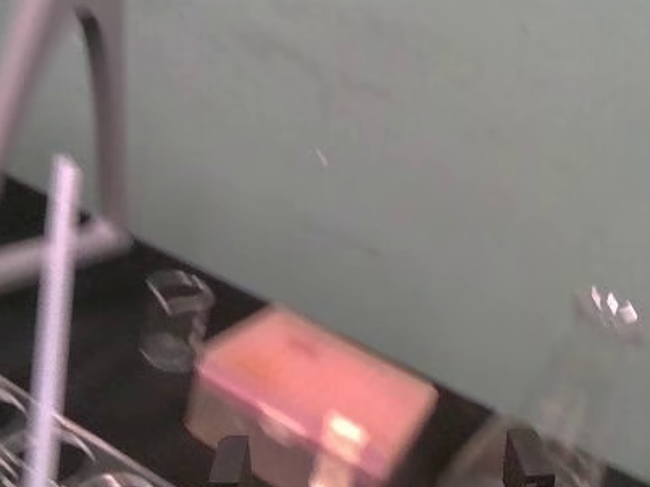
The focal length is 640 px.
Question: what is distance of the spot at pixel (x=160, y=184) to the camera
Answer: 88.5 cm

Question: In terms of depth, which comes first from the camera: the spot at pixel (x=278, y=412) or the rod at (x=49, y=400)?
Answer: The rod at (x=49, y=400)

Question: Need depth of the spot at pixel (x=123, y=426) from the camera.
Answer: 36.1 cm

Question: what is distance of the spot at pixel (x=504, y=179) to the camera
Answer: 68.7 cm

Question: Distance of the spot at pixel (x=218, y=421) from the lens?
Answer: 35.3 cm

